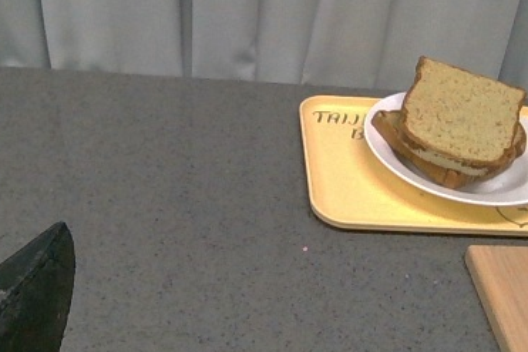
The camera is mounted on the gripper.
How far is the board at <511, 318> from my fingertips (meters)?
0.387 m

